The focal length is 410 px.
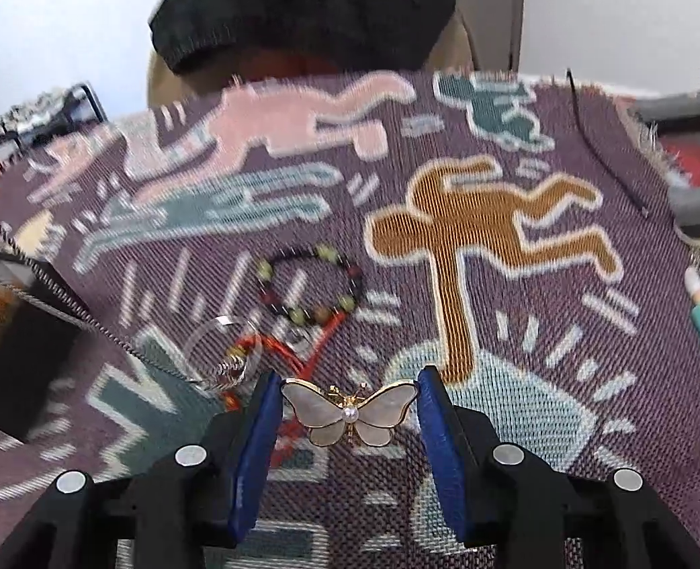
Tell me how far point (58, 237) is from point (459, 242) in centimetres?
37.1

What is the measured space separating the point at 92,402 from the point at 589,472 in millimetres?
297

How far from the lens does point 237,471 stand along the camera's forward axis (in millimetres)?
79

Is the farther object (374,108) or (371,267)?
(374,108)

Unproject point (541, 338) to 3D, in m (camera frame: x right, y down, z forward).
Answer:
(0.111, 0.032, 0.220)

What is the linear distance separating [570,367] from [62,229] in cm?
45.0

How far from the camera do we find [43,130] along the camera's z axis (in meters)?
1.431

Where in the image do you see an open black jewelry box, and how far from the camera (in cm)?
[3,340], 19.2 cm

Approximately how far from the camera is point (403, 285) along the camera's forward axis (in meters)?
0.256

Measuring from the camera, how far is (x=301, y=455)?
7.80 inches

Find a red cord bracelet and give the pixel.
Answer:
[273,344]

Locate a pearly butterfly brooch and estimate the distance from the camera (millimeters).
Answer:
(379, 414), 137 millimeters

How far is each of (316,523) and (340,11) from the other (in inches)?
23.90

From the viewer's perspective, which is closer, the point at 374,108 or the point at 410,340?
the point at 410,340

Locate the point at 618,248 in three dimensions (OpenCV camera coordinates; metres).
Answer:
(0.193, -0.025, 0.251)

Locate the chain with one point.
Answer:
[63,295]

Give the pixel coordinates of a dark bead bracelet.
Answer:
[309,280]

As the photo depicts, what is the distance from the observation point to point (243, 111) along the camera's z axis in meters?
0.400

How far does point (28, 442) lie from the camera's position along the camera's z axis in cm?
20.7

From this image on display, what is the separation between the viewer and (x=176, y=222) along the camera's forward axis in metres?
0.320

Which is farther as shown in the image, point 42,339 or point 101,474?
point 42,339

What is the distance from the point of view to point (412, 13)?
490 mm

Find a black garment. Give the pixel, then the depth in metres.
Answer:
[305, 5], 0.519 metres
